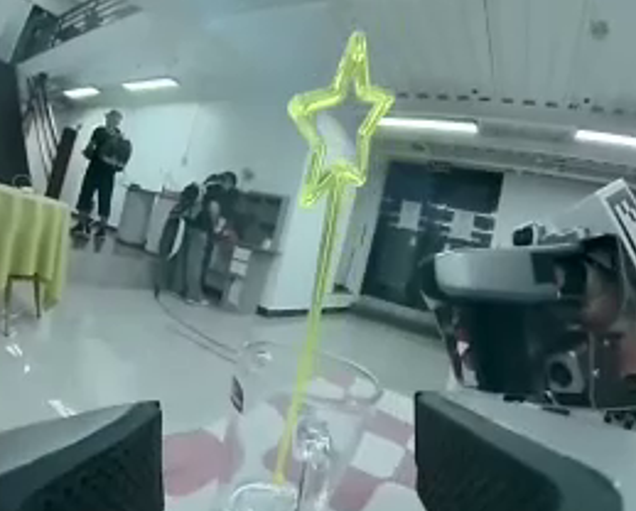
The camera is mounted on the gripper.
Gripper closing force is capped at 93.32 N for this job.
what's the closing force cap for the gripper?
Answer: 93.32 N
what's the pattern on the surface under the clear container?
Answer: red and white checks
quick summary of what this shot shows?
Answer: A wrist-camera view of a yellow-green star-topped stick standing in a clear container between two gripper fingers, with people in the background of a large indoor room.
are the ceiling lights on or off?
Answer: on
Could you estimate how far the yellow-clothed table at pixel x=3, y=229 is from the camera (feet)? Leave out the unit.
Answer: 4.3
